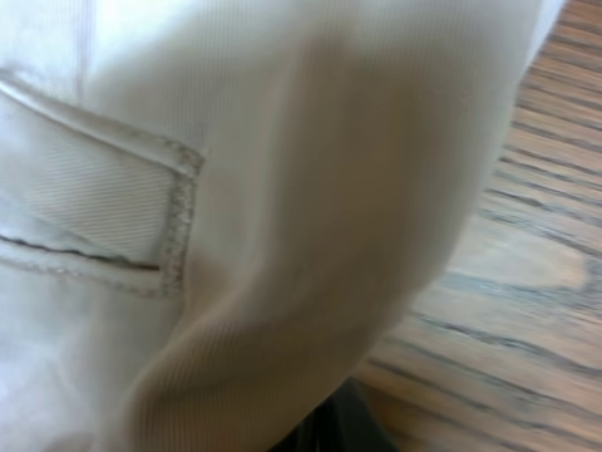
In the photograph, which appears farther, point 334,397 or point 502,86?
point 502,86

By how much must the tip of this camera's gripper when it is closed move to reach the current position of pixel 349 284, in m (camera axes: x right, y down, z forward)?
(0.008, -0.020, 0.004)

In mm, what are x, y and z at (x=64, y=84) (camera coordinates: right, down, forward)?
(-65, -39, 115)

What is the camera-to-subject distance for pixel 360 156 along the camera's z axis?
0.100 m

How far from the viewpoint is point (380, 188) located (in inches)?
3.90

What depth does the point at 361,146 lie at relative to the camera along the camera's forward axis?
100 mm

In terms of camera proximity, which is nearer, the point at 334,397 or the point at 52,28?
the point at 334,397

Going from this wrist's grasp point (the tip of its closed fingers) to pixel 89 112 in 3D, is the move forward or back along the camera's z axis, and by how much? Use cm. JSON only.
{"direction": "forward", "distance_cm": 1.8}

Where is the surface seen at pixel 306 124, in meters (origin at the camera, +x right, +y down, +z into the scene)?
(0.002, -0.025, 0.101)

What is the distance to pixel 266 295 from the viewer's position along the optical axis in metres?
0.099

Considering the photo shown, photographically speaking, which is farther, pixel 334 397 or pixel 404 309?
pixel 404 309

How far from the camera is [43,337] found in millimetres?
113

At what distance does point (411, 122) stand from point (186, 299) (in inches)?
2.82

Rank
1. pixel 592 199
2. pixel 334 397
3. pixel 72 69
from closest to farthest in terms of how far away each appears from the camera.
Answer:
1. pixel 334 397
2. pixel 592 199
3. pixel 72 69

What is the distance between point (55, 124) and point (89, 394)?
7.3 cm

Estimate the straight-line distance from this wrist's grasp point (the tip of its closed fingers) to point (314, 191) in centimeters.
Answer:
4.3

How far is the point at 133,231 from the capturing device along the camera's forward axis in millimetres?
108

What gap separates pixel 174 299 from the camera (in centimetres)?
10.6

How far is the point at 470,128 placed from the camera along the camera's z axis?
0.096 metres

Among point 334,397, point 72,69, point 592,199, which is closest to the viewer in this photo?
point 334,397

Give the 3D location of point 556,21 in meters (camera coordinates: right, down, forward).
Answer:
(0.063, -0.050, 0.096)

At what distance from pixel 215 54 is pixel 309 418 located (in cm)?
8.9

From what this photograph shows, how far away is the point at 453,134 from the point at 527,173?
0.067ft

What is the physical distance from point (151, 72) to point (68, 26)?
2.9cm

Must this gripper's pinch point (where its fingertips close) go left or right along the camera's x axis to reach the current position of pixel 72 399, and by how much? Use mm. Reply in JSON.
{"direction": "left", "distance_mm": 64}

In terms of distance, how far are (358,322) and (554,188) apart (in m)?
0.057

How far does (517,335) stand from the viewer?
3.69 inches
